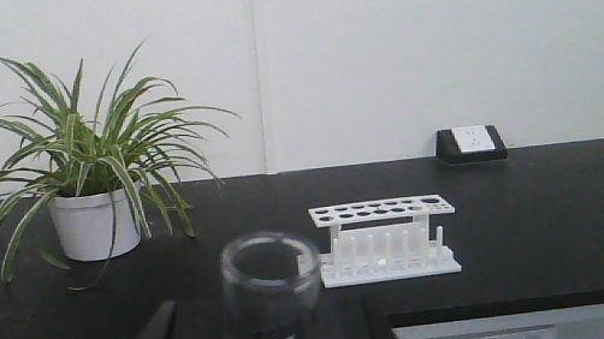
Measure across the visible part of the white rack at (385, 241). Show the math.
Real size ≈ 12.8 cm
Edge pixels: (380, 200), (390, 279)
Size in pixels = √((390 − 380)² + (279 − 200)²) = 80 px
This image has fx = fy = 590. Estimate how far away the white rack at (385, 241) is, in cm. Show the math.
Depth = focal length × real size ÷ size in pixels = 590 × 12.8 ÷ 80 = 94.4 cm
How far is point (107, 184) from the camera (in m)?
1.04
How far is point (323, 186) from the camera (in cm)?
138.4
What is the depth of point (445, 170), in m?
1.44
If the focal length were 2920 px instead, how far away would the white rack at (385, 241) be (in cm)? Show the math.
Depth = focal length × real size ÷ size in pixels = 2920 × 12.8 ÷ 80 = 467.2 cm
